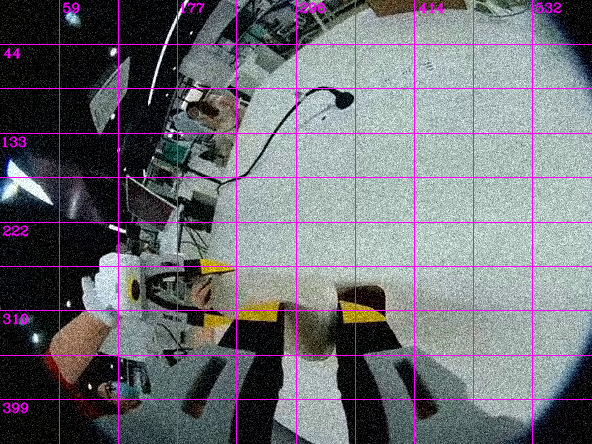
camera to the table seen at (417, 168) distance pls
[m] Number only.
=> 0.194
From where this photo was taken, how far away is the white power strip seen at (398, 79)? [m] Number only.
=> 0.238
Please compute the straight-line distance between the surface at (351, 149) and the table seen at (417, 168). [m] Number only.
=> 0.109
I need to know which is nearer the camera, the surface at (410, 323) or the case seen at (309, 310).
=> case seen at (309, 310)
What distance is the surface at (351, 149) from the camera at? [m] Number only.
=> 0.274
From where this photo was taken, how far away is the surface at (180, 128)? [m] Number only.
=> 3.068
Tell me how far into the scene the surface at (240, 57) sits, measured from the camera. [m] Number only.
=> 4.114
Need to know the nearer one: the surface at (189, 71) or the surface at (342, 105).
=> surface at (342, 105)
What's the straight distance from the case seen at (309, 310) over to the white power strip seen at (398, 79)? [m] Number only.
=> 0.346
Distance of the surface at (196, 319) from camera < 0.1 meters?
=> no
